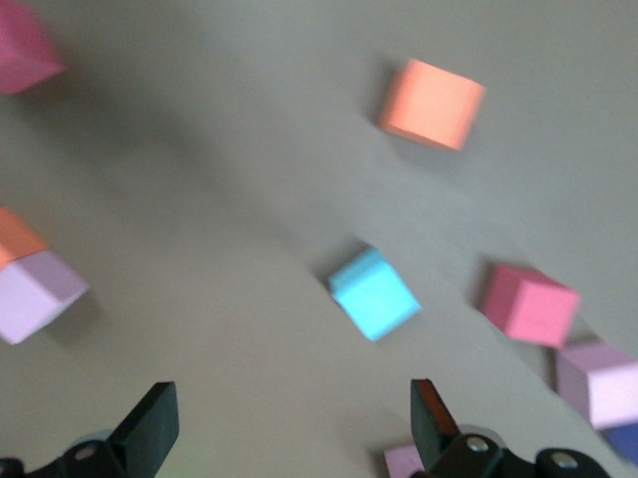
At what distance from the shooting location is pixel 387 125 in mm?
380

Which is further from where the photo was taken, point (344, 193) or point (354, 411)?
point (354, 411)

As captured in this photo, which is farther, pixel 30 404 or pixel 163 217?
pixel 30 404

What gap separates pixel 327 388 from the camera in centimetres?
46.9

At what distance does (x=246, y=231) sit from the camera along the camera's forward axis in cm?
42.8

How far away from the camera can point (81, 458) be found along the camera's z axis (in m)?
0.10

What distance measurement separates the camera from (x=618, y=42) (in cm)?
40.0

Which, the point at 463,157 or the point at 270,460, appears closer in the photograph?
the point at 463,157

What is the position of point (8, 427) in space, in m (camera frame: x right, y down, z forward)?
(-0.367, 0.223, 0.467)

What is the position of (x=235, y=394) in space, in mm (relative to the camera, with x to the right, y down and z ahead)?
(-99, 184, 467)

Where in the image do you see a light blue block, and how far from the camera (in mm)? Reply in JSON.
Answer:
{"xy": [374, 294], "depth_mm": 386}

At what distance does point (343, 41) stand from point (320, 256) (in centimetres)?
22.2

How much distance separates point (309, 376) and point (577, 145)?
15.41 inches

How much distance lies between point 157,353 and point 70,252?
0.15 meters

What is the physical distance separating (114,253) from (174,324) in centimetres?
10.2

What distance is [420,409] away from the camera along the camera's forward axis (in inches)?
5.19

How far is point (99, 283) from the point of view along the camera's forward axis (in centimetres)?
43.4

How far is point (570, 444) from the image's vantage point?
1.634ft
